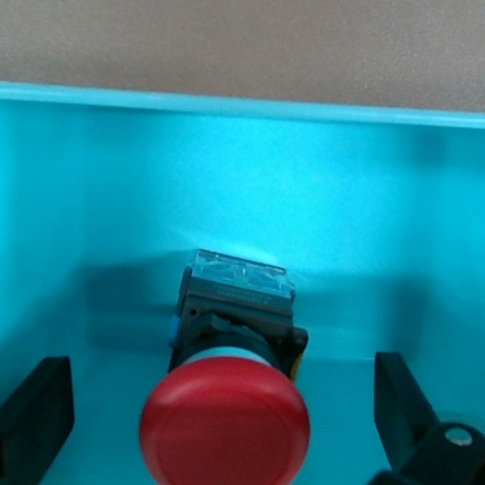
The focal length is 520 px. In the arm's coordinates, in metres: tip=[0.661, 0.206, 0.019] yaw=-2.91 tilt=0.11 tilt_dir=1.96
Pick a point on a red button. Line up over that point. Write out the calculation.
Red button: at (225, 419)
Going straight down, the gripper lands at: (226, 366)
Gap right in the picture ≈ 0.002 m
Gap up in the picture ≈ 0.016 m, after correcting for the viewing angle (in raw pixels, the point is below the landing spot)
Picture right, in the arm's axes = (cos(yaw), sin(yaw)) = (cos(-2.91), sin(-2.91)) = (-0.973, -0.230)
Picture up, in the arm's axes = (-sin(yaw), cos(yaw)) = (0.230, -0.973)
Move = gap right × picture right + gap up × picture up = 0.002 × (-0.973, -0.230) + 0.016 × (0.230, -0.973) = (0.002, -0.016) m
Target = tip + move = (0.661, 0.206) + (0.002, -0.016) = (0.663, 0.190) m
Length of the move = √(0.002² + (-0.016)²) = 0.016 m
Lined up already (within 0.02 m)? 0.016 < 0.02, so yes
